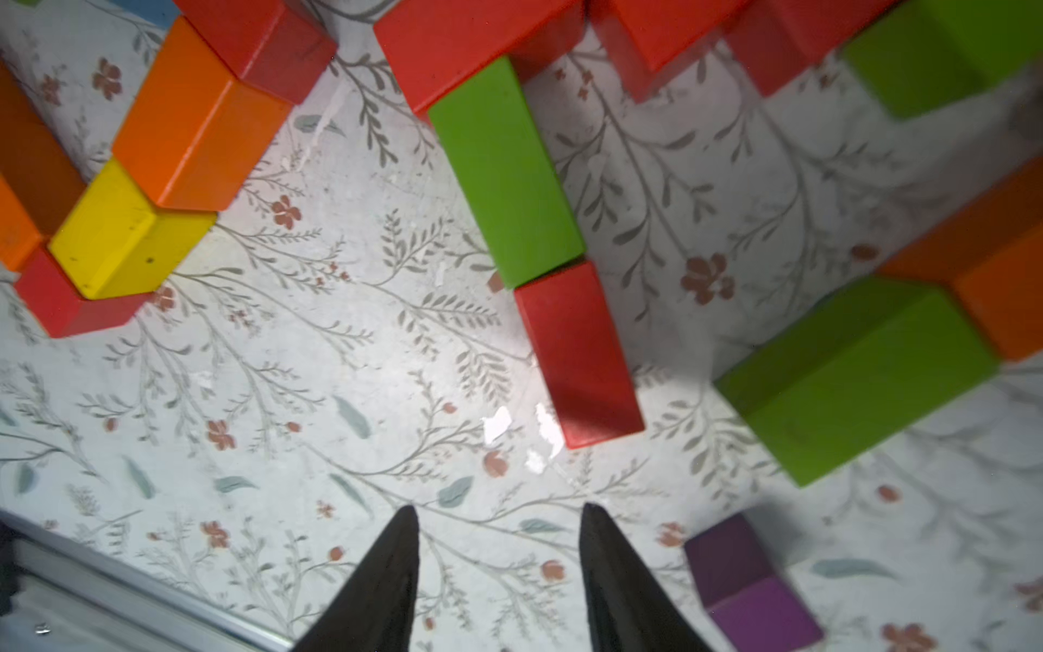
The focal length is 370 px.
In the real world, how wide is the red brick at [579, 351]?
3cm wide.
Please report the distance between the lens and the orange block at [196, 118].
The camera is 13cm from the orange block at [196, 118].
How long is the red brick at [579, 351]?
I make the red brick at [579, 351] about 6cm.
How much is the distance from the green brick at [506, 175] to the purple cube at [751, 588]?
Approximately 16cm.
Give an estimate of the distance between the broad red block at [468, 44] and the red brick at [579, 351].
Approximately 10cm.
